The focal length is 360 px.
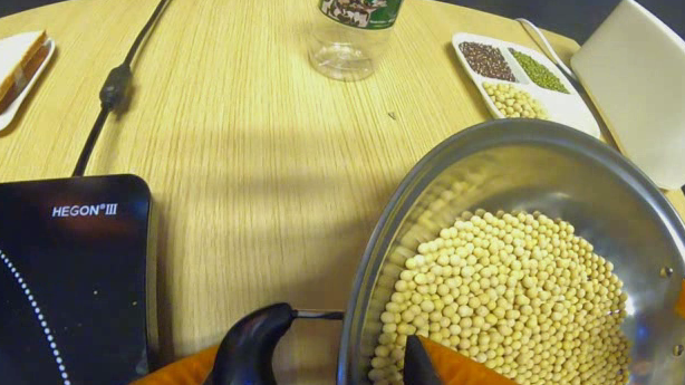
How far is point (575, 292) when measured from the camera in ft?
0.612

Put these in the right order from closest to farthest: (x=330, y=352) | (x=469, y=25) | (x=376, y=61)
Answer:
(x=330, y=352) < (x=376, y=61) < (x=469, y=25)

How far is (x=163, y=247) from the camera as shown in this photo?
0.160 metres

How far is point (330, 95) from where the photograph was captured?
243mm

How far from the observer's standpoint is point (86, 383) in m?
0.084

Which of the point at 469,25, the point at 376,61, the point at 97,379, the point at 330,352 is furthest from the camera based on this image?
the point at 469,25

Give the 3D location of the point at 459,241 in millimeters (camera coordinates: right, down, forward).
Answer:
(66, 31, 189)

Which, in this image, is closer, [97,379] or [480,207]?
[97,379]

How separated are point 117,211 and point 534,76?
0.365m

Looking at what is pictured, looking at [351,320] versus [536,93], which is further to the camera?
[536,93]

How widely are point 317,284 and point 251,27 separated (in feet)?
0.811

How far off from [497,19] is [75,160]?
1.700ft

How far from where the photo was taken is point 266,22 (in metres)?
0.278

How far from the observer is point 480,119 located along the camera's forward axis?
0.266 metres

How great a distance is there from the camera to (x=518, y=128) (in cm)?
16.6

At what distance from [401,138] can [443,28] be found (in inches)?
8.32

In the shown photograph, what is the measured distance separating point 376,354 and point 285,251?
7.4 centimetres

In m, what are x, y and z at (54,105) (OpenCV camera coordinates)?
(-0.207, -0.073, 0.185)

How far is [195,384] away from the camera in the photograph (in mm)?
93

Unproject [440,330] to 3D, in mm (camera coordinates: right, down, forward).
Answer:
(50, 79, 162)

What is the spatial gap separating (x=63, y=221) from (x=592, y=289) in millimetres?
304

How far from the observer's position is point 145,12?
0.853 ft

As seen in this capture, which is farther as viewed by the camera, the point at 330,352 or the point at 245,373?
the point at 330,352
